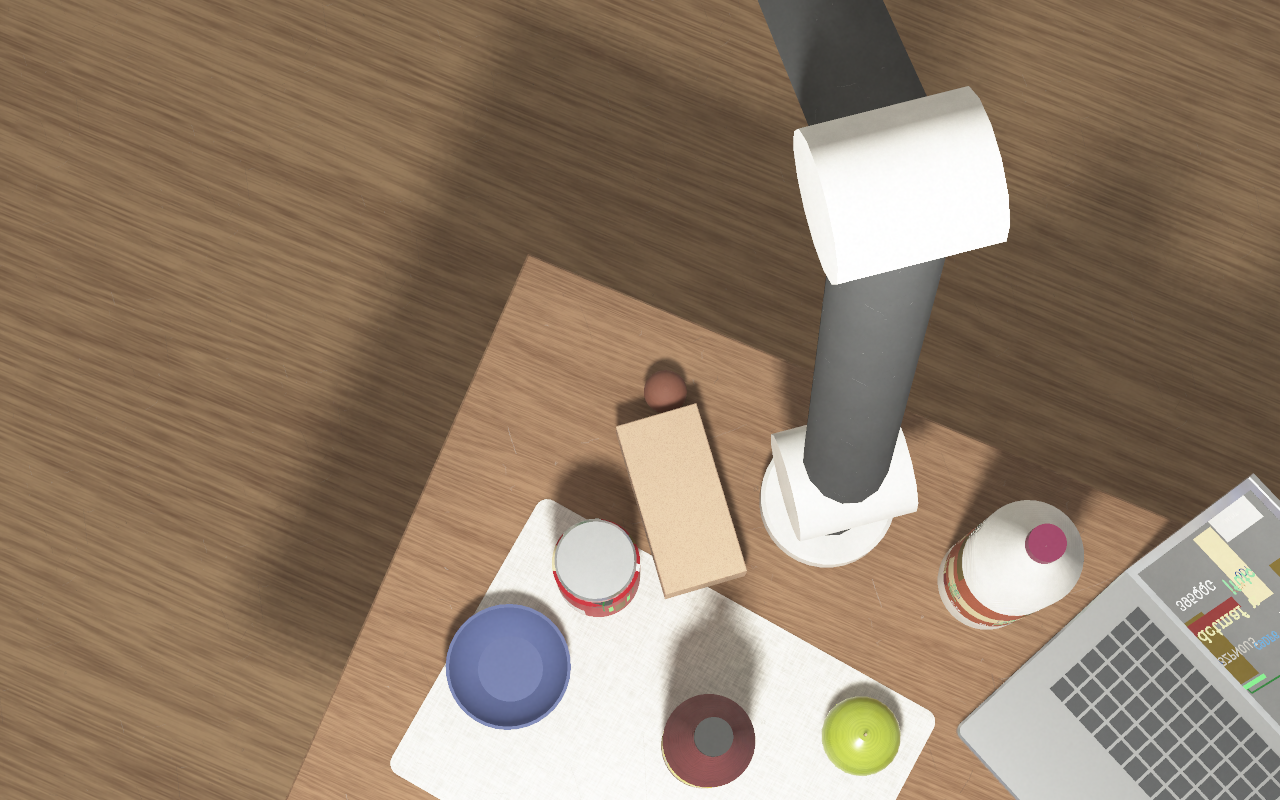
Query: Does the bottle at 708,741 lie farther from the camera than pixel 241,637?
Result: No
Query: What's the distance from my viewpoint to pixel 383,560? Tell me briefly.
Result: Pixel 383,560 lies at roughly 2.79 m from the camera.
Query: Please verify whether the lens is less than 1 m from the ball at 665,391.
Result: No
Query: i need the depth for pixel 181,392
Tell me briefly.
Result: From the lens, pixel 181,392 is about 2.83 m away.
